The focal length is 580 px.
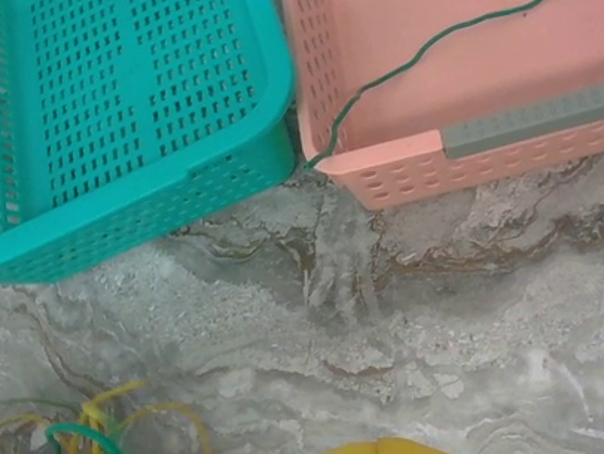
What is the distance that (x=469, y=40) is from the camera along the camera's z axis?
0.364 m

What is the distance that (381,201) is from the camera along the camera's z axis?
334 millimetres

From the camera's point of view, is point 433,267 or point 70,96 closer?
point 433,267

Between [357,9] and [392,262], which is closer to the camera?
[392,262]

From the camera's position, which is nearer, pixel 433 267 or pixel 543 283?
pixel 543 283

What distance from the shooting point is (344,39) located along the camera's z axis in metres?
0.399

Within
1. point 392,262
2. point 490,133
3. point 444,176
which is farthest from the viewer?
point 392,262

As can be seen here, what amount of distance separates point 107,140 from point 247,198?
127mm

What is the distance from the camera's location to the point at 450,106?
0.353 meters

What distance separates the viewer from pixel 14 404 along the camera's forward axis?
39.4 cm

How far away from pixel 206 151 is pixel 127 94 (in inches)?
8.13

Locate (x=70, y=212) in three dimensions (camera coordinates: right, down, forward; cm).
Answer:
(-10.9, -0.7, 29.2)

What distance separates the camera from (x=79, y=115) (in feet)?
1.517

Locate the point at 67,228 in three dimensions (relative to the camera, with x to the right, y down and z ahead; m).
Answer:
(-0.110, 0.001, 0.290)

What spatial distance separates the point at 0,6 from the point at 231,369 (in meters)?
0.376

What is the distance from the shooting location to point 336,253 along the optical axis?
0.349 meters

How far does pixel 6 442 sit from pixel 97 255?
0.132 meters

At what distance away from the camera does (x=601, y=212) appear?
0.983ft

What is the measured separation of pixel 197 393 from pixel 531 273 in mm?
206

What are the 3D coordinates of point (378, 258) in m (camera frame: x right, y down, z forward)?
(0.045, 0.018, 0.338)

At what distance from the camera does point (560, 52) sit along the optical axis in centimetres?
33.9

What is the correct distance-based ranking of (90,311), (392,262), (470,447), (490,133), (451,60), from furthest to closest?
(90,311) > (451,60) > (392,262) > (470,447) > (490,133)

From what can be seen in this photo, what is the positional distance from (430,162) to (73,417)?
0.882 feet
